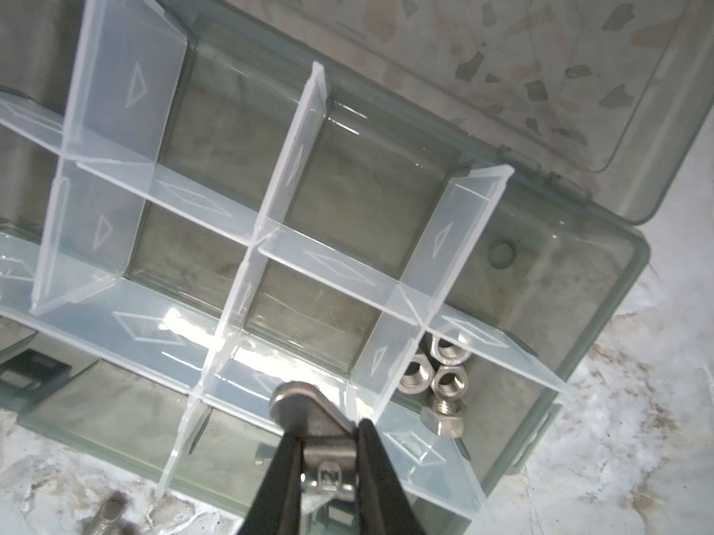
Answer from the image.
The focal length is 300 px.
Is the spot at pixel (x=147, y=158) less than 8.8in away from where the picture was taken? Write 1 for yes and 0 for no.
1

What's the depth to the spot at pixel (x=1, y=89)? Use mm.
141mm

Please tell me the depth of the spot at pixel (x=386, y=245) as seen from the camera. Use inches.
6.8in

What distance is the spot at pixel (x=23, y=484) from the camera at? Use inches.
7.7in

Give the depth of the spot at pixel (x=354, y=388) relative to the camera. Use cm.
17.0cm

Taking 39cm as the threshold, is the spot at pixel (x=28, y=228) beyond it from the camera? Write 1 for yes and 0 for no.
0

